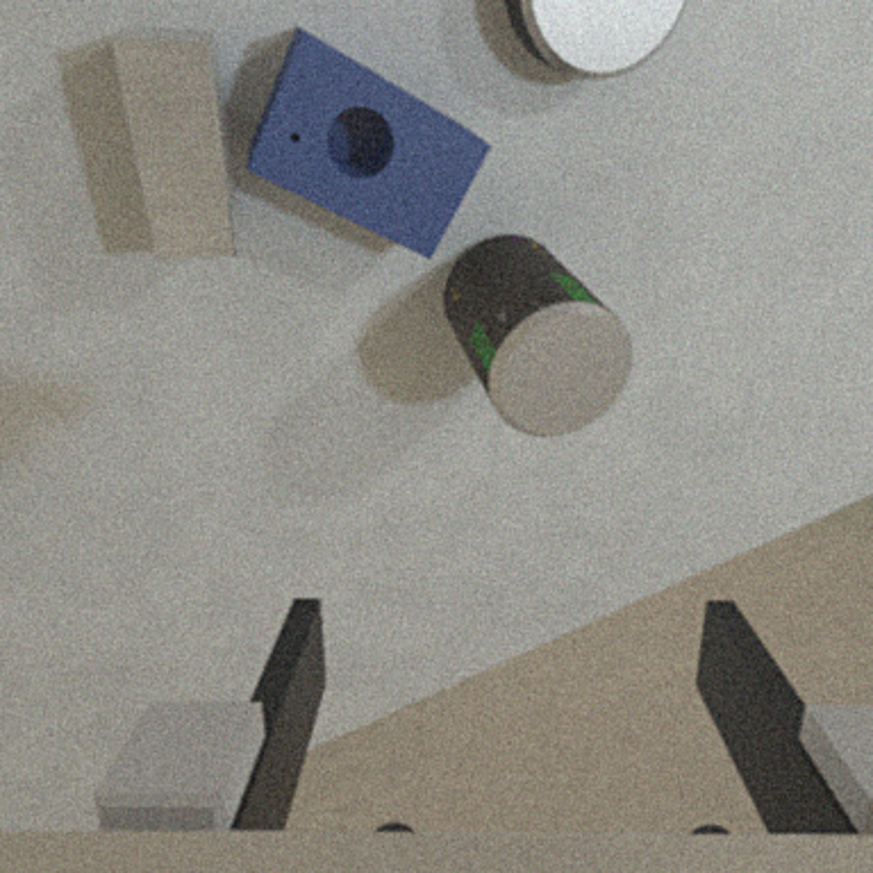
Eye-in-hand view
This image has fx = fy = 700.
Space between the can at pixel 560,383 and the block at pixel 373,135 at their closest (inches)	1.1
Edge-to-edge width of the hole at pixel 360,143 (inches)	1.2
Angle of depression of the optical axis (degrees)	55
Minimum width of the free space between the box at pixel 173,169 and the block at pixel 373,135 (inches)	0.3
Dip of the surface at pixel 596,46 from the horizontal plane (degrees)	0
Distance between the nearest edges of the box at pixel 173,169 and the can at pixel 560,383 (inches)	4.6
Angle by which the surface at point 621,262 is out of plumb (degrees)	90
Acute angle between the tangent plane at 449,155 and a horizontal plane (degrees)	0
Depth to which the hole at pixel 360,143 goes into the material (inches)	1.4
